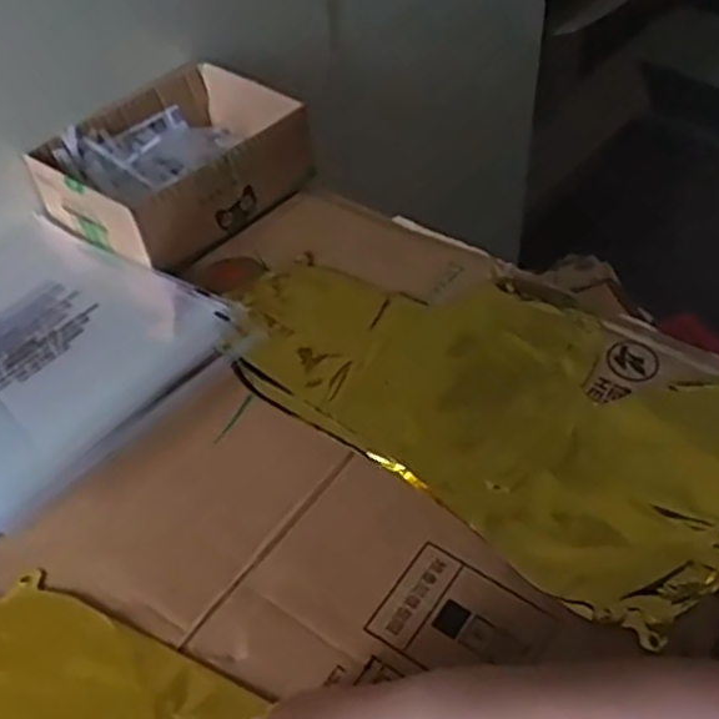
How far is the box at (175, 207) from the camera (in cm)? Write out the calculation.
Endpoints: (67, 230), (294, 99)
True size: about 21.2 cm
Size in the image = sqrt((294 - 67)^2 + (230 - 99)^2) = 262 px
Focal length: about 830 px
Depth = focal length * true size / size in the image = 830 * 21.2 / 262 = 67.2 cm
